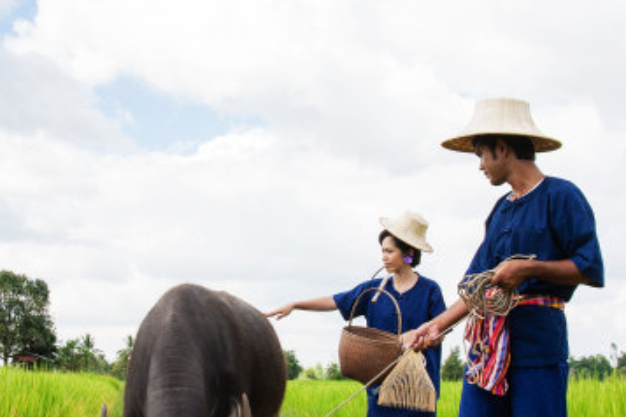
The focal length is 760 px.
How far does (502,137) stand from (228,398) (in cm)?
247

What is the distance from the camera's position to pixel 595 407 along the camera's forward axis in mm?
6327

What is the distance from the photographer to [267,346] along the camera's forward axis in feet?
20.1

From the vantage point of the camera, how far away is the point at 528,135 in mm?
3816

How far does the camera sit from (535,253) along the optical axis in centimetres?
374

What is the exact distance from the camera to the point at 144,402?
15.1ft

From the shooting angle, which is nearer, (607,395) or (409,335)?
(409,335)

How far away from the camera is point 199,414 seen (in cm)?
421

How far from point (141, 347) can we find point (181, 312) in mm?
359

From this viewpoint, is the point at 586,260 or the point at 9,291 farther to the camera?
the point at 9,291

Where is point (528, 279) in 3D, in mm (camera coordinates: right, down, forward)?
(1046, 350, 3755)

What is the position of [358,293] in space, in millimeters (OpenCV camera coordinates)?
(337, 639, 5676)

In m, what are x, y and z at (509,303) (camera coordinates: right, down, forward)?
(0.95, 0.47, 3.72)

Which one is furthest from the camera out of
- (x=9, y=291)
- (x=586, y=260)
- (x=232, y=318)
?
(x=9, y=291)

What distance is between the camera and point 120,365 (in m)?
23.2

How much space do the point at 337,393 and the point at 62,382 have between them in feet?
23.9

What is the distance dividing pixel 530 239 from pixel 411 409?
200cm

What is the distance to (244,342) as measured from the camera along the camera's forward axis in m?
5.51

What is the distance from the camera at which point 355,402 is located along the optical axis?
38.5 ft

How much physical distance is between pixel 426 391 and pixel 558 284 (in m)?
1.53

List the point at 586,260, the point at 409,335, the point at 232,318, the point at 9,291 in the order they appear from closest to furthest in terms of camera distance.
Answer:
the point at 586,260, the point at 409,335, the point at 232,318, the point at 9,291

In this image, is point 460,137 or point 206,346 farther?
point 206,346

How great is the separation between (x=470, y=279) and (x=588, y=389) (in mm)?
4017
